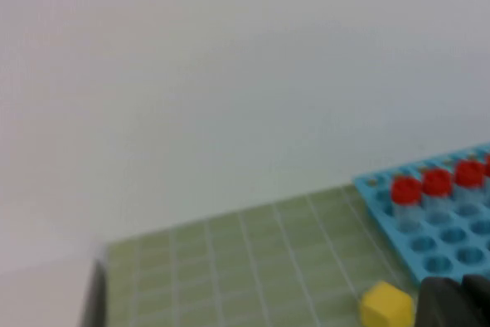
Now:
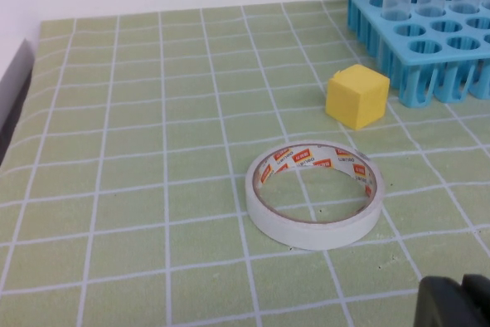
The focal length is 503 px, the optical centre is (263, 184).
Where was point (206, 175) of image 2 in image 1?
out of view
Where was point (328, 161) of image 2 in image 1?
out of view
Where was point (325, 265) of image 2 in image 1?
out of view
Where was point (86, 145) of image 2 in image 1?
out of view
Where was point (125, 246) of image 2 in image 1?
out of view
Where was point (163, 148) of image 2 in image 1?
out of view
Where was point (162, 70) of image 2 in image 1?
[216, 289]
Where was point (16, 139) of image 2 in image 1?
out of view
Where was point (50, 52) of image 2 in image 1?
[120, 280]
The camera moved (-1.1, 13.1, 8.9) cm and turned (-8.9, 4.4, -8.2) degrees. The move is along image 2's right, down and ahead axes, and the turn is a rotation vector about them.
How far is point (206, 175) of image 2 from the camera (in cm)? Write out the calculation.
Same point in image 1: out of view, so can't triangulate
Depth by eye ≈ 37.3 cm
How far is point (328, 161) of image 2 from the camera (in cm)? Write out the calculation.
Same point in image 1: out of view, so can't triangulate
Depth by eye ≈ 37.5 cm
